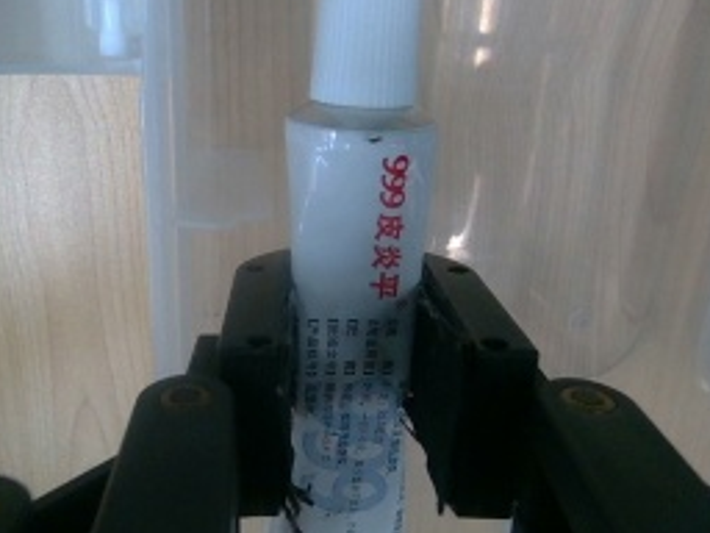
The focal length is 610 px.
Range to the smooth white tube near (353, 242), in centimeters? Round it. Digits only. 9
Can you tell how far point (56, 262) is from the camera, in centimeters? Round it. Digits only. 21
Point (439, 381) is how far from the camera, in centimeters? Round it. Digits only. 9
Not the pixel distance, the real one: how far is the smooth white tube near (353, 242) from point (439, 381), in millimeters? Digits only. 23
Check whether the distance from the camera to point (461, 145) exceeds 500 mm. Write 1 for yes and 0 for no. 0
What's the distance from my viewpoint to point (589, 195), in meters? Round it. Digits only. 0.24
